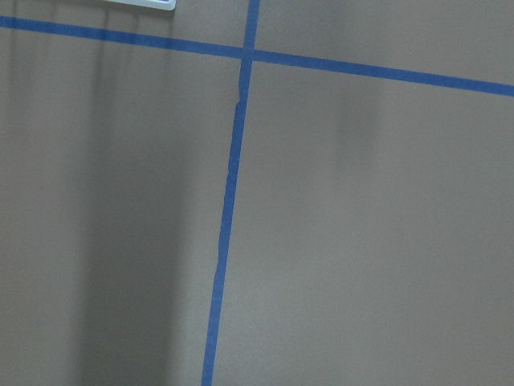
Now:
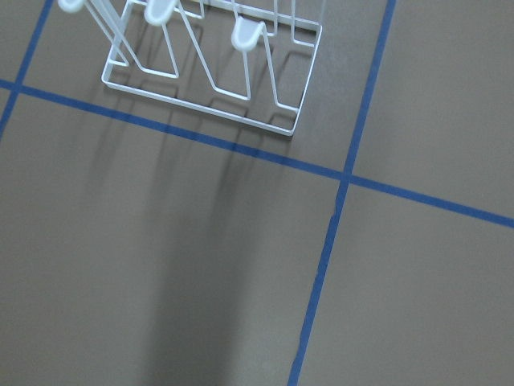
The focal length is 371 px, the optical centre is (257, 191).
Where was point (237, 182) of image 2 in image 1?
[115, 79]
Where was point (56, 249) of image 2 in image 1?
out of view
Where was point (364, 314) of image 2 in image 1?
[288, 211]
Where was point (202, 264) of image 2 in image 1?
[91, 185]
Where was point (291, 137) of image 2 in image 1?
[173, 12]
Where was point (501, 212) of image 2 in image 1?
[432, 71]
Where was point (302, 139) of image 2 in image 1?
[188, 12]
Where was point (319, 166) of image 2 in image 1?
[213, 44]
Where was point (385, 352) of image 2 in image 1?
[316, 248]
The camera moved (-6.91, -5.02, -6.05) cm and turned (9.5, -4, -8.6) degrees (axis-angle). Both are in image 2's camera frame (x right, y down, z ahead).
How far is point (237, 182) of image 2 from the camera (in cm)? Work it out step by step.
In image 1: (115, 79)
Lens distortion: small
Without the rotation = (115, 79) rotated by (-9.5, 4, 8.6) degrees = (161, 128)
Parallax in x = 161 − 237 = -76 px
Pixels from centre = 161 − 257 = -96 px
Depth = (focal length × move right − pixels from centre × move ahead) ÷ parallax = (371 × (-6.91) − (-96) × (-6.05)) ÷ (-76) = (-2563.61 − 580.8) ÷ (-76) = -3144.41 ÷ (-76) = 41.4 cm
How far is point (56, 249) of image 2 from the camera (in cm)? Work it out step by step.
In image 1: out of view, so can't triangulate
Depth ≈ 41.5 cm
